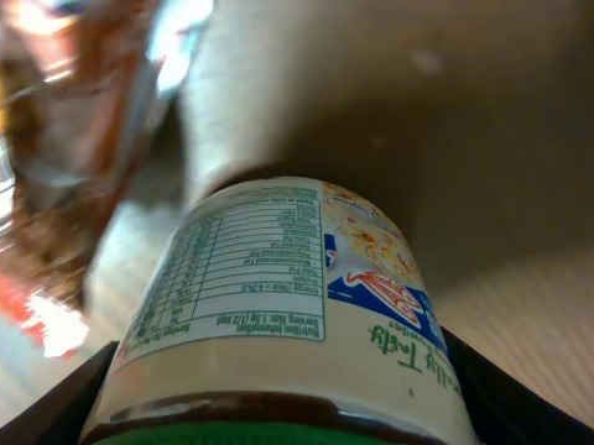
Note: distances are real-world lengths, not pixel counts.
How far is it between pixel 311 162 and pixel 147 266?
0.192 ft

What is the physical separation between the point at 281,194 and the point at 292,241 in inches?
0.68

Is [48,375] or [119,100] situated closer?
[119,100]

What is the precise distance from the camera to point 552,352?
0.128m

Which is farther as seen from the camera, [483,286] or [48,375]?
[48,375]

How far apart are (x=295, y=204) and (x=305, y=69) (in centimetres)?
2.8

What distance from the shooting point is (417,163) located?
0.308ft

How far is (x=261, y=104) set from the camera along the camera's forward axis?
3.42 inches

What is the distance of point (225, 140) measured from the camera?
9.2cm

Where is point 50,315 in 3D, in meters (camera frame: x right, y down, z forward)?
(-0.061, 0.023, 0.094)

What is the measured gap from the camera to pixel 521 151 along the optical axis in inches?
3.60

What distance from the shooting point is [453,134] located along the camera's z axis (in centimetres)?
9.0

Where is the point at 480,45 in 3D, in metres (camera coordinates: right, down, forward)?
(0.035, -0.034, 0.079)

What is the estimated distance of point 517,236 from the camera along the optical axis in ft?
0.342

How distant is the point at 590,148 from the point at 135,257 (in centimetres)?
11.5

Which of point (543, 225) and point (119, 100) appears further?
point (543, 225)

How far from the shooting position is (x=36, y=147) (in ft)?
0.241
